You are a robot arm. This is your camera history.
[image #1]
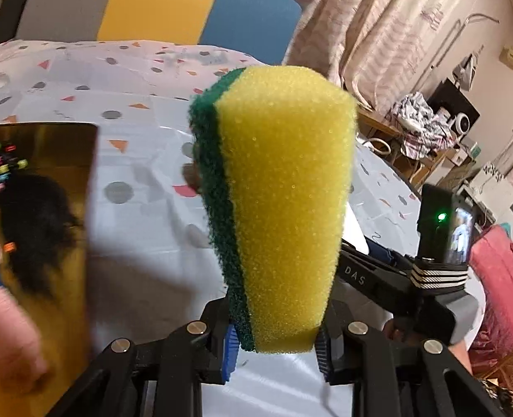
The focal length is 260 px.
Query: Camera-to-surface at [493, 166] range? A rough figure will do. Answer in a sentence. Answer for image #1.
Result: The surface at [493, 166] has a depth from the camera of 1.81 m.
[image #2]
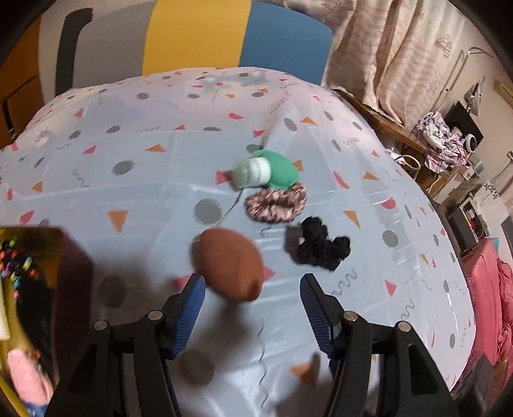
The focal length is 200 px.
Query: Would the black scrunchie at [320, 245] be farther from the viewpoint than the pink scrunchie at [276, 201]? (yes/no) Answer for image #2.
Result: No
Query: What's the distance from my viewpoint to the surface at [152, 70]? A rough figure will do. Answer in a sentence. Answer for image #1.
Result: From where the picture was taken, the surface at [152, 70] is about 0.54 m away.
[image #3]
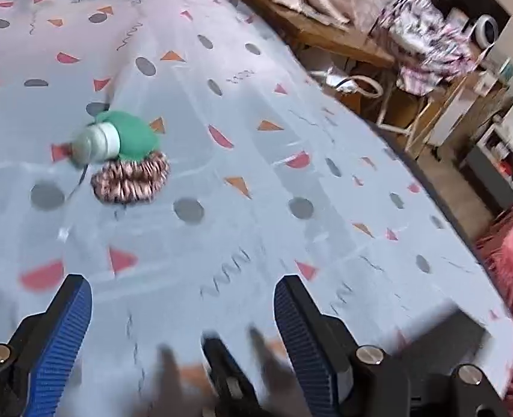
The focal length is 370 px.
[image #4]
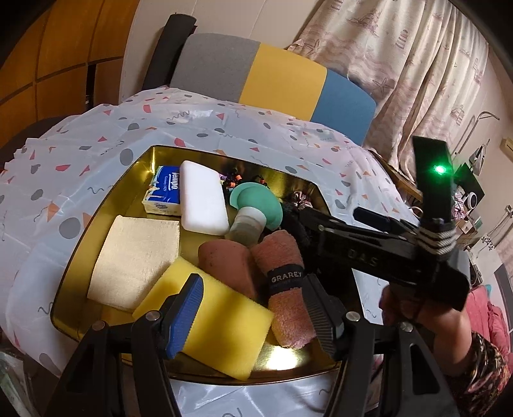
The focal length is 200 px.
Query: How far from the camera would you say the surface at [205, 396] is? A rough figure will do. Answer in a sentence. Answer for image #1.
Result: The z-distance from the camera to the surface at [205, 396] is 0.13 m.
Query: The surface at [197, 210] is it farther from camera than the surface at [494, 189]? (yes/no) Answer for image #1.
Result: No
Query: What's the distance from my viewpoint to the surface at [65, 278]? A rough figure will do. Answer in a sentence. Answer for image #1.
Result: The estimated depth of the surface at [65, 278] from the camera is 0.15 m.
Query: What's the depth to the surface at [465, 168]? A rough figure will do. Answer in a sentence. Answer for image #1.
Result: The picture puts the surface at [465, 168] at a depth of 2.08 m.
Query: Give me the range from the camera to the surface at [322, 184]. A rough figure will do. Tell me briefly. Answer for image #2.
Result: The surface at [322, 184] sits 0.28 m from the camera.
